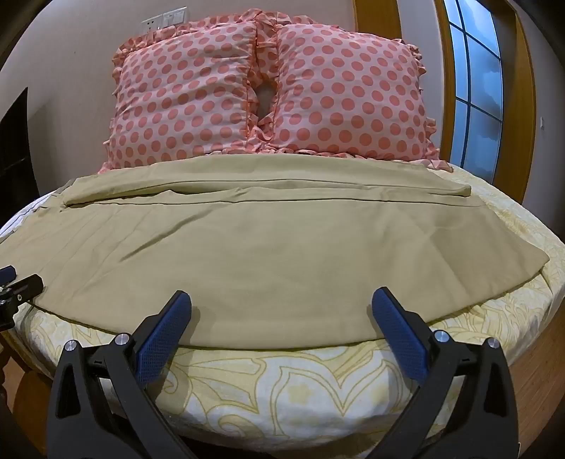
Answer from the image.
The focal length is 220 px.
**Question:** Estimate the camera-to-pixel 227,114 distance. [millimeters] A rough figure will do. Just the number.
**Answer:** 437

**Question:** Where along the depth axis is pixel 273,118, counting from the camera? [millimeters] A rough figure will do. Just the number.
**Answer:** 480

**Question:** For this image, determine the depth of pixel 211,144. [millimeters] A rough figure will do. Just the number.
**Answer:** 441

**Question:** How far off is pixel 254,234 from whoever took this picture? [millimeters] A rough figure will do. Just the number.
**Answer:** 179

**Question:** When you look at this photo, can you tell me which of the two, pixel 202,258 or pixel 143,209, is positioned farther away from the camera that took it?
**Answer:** pixel 143,209

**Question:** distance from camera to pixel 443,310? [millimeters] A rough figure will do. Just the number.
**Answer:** 98

